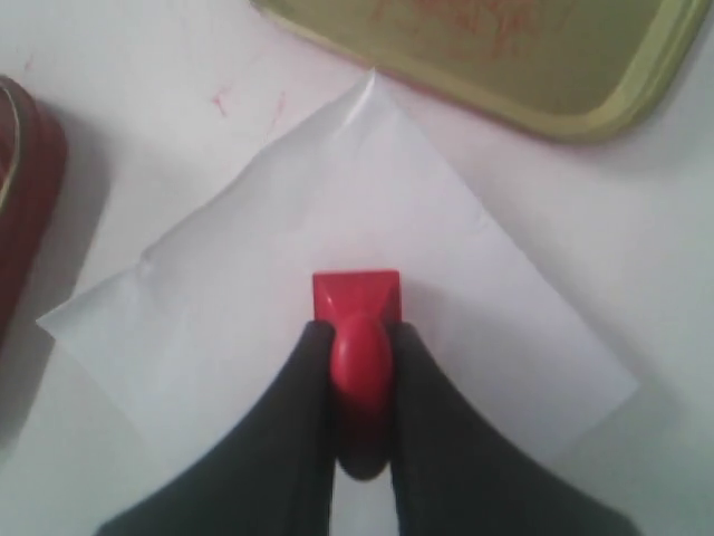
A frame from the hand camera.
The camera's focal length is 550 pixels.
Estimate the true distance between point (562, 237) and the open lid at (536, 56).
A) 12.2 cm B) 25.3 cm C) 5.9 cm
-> C
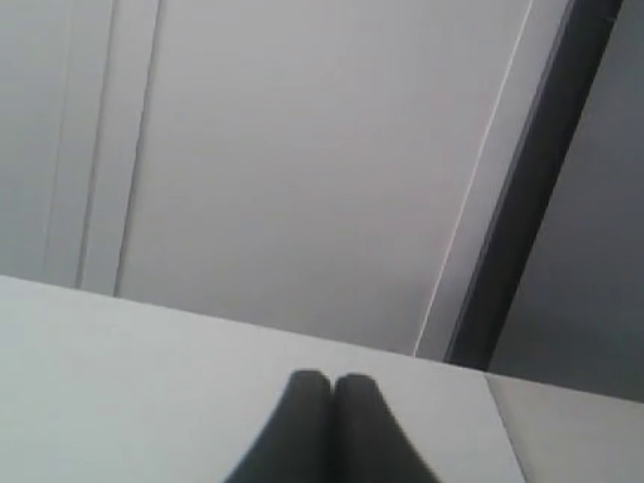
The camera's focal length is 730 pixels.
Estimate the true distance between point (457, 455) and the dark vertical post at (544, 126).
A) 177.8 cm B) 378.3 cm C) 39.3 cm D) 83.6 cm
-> C
